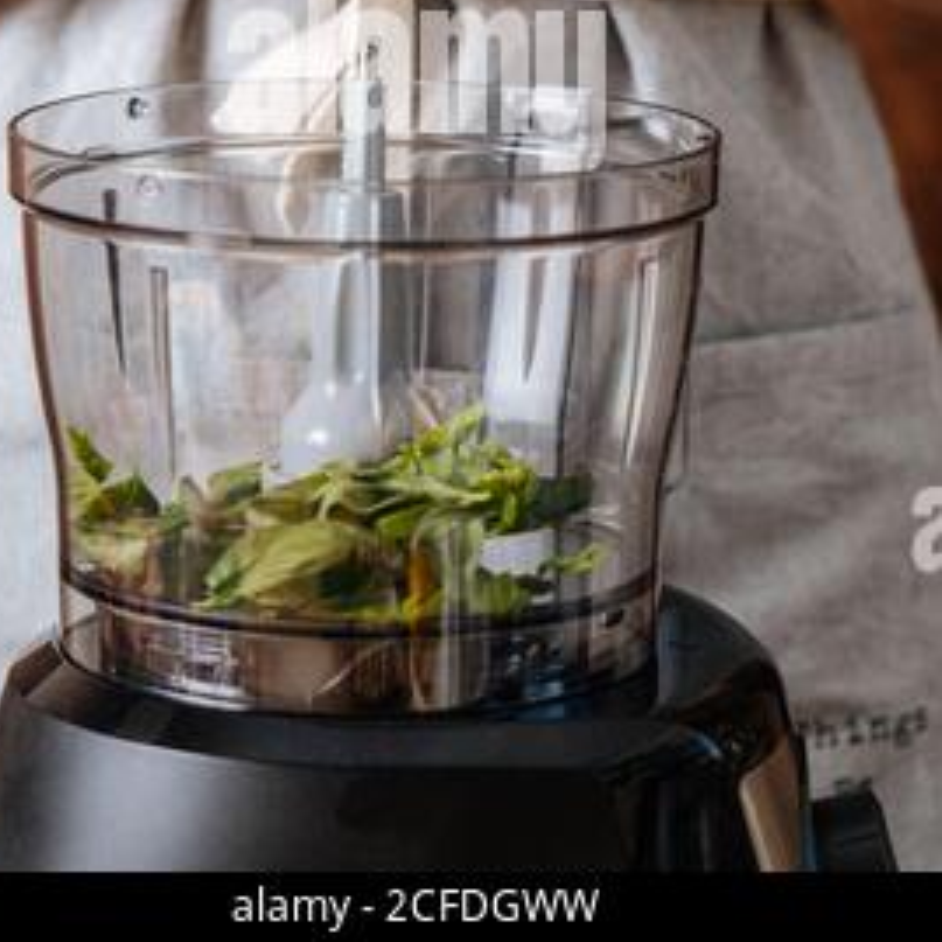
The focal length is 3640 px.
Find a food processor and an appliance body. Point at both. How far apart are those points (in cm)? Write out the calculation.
Food processor: at (379, 499), depth ≈ 94.1 cm
Appliance body: at (421, 775), depth ≈ 90.2 cm
Gap in the image plane ≈ 6.5 cm
Depth gap = 94.1 − 90.2 = 3.9 cm
Straight-line distance = √(gap in the image plane² + depth gap²) = √(6.5² + 3.9²) = 7.6 cm
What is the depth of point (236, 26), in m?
1.202
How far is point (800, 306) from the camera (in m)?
1.239
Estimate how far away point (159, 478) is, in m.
0.995
